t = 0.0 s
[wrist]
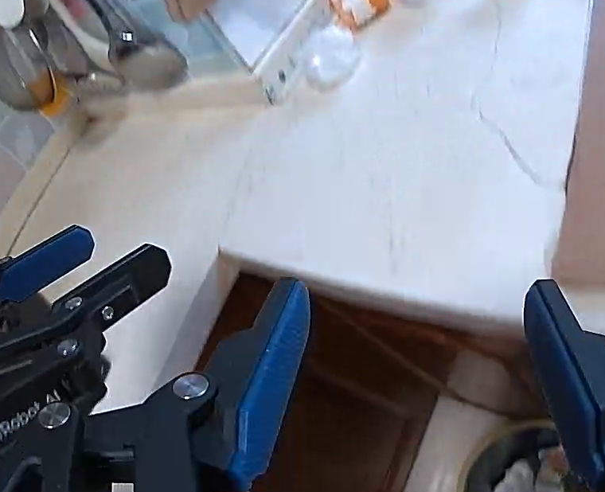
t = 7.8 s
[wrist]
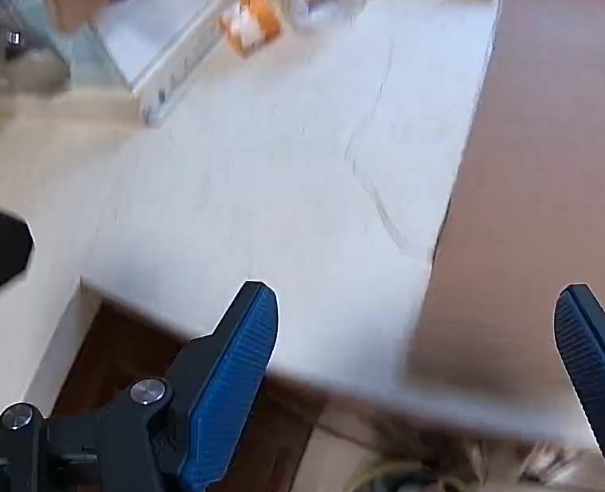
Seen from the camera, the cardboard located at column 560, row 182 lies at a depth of 0.327 meters.
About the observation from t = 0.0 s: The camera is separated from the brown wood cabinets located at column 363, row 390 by 0.780 meters.
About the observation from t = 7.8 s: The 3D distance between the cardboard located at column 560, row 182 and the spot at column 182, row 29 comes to 0.459 meters.
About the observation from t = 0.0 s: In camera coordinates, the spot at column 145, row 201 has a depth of 0.635 meters.
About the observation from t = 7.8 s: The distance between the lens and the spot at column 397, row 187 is 0.382 meters.
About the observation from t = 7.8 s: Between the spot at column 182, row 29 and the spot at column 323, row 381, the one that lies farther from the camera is the spot at column 182, row 29.
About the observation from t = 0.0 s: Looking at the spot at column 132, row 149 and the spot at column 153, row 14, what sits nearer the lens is the spot at column 153, row 14.
